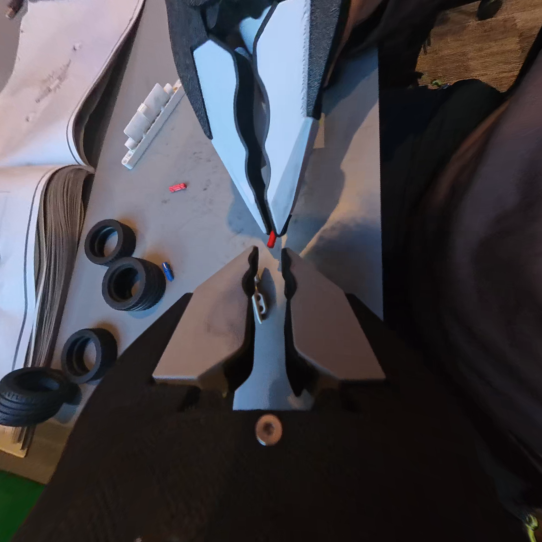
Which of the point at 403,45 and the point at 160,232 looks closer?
the point at 160,232

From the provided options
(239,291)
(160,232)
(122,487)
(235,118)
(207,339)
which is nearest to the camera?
(122,487)

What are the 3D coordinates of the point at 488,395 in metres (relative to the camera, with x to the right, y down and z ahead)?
(0.154, 0.088, 0.161)

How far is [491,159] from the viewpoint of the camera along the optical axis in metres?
0.141

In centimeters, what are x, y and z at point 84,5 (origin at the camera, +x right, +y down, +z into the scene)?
(-24.5, -34.9, 29.8)

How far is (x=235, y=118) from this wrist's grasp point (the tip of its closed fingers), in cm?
7.5

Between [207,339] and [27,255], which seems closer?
[207,339]

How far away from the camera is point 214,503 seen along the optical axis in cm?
4.0

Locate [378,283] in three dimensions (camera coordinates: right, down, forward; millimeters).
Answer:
(74, 9, 157)

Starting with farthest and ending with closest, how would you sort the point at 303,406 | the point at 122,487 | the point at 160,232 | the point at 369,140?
the point at 160,232
the point at 369,140
the point at 303,406
the point at 122,487

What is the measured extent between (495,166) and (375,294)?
105mm

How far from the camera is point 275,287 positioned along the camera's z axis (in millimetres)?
174

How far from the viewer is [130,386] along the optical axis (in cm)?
6.2

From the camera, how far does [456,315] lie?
16.4 centimetres

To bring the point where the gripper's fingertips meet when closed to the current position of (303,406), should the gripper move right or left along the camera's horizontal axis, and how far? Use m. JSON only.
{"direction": "right", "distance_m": 0.022}

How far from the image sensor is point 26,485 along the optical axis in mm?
181

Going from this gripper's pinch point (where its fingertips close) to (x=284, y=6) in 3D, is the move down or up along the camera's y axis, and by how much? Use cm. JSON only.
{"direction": "up", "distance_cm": 9.3}

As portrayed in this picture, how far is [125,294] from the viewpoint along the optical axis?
19.5 centimetres

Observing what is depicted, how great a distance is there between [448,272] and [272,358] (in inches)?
5.63

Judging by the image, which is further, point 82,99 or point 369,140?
point 82,99

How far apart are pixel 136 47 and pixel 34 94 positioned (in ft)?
0.463

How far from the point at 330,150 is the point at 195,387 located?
19.1 centimetres

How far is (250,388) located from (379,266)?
0.126 meters

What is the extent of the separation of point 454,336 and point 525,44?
4.331 feet

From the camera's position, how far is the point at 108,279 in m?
0.184

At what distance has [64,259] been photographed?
215 mm

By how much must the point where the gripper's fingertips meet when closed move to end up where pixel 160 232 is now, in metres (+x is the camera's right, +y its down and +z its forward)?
(-0.101, -0.020, 0.055)
